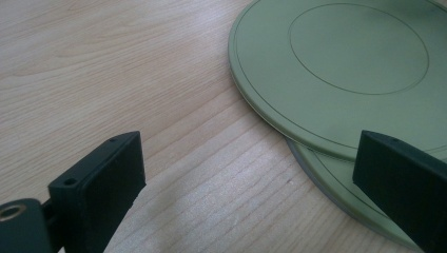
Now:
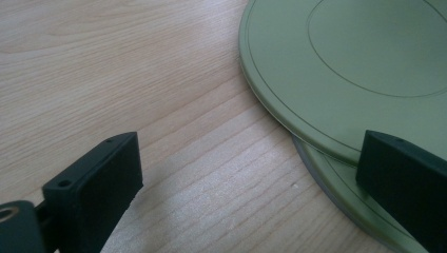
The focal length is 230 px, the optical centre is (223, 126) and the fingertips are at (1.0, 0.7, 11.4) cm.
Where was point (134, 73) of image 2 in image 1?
[138, 88]
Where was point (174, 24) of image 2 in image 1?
[172, 41]
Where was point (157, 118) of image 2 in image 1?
[162, 128]
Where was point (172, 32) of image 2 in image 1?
[171, 48]
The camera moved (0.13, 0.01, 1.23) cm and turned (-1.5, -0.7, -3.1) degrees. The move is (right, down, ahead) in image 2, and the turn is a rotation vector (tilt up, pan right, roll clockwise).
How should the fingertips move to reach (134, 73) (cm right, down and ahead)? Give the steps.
In image 1: (138, 88)
Lens distortion: small
Without the rotation = (138, 88) rotated by (1.5, 0.7, 3.1) degrees = (143, 77)
Parallax in x = 143 - 134 = 9 px, too small to triangulate
Depth: about 13.7 cm
Right of the camera = (x - centre x) * depth / focal length = (134 - 223) * 13.7 / 230 = -5.3 cm
Down from the camera = (y - centre y) * depth / focal length = (73 - 126) * 13.7 / 230 = -3.2 cm
From the fingertips = (right, down, depth) - fingertips = (-5.3, -3.2, 13.7) - (1.0, 0.7, 11.4) = (-6.3, -3.9, 2.3) cm
Between the fingers? no
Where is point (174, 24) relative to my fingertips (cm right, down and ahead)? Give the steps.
In image 1: (172, 41)
Lens distortion: small
Without the rotation = (172, 41) rotated by (1.5, 0.7, 3.1) degrees = (179, 32)
Parallax in y = 32 - 24 = 8 px, too small to triangulate
Depth: about 15.7 cm
Right of the camera = (x - centre x) * depth / focal length = (174 - 223) * 15.7 / 230 = -3.3 cm
Down from the camera = (y - centre y) * depth / focal length = (24 - 126) * 15.7 / 230 = -7.0 cm
From the fingertips = (right, down, depth) - fingertips = (-3.3, -7.0, 15.7) - (1.0, 0.7, 11.4) = (-4.3, -7.7, 4.3) cm
Between the fingers? no
